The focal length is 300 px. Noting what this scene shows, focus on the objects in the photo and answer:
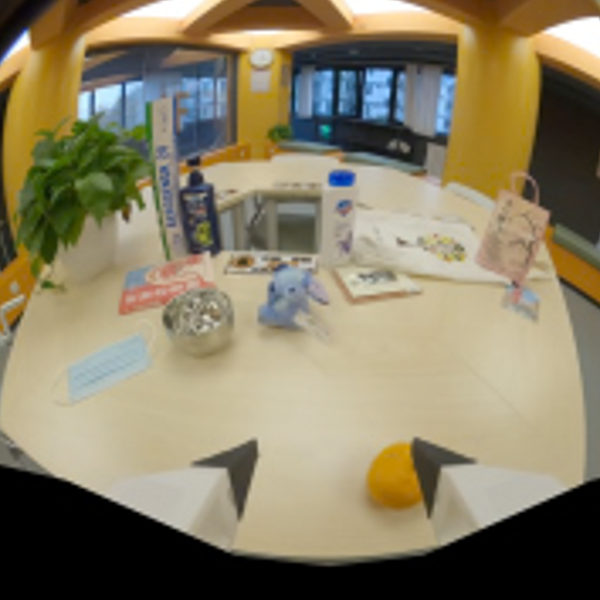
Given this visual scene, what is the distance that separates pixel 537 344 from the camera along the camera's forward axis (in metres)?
0.43

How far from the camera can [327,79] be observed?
4817 mm

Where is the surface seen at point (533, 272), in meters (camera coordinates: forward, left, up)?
(0.638, -0.651, 0.078)

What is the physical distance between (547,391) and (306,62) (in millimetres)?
6589

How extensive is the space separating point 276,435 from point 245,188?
1050 mm

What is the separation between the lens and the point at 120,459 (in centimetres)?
28.3

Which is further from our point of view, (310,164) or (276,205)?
(310,164)

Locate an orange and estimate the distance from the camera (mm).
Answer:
[394, 476], 236 mm

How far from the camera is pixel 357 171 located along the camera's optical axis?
56.89 inches

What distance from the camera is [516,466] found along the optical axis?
25.8 cm

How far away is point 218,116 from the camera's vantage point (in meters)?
4.23

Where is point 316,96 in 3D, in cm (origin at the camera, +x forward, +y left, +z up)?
(514.3, -24.6, 427.2)

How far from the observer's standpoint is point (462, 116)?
2100mm

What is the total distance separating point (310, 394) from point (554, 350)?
1.586 ft

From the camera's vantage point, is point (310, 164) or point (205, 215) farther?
point (310, 164)

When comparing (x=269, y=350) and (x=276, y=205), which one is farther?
(x=276, y=205)

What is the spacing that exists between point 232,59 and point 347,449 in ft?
18.06

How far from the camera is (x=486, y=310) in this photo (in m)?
0.52
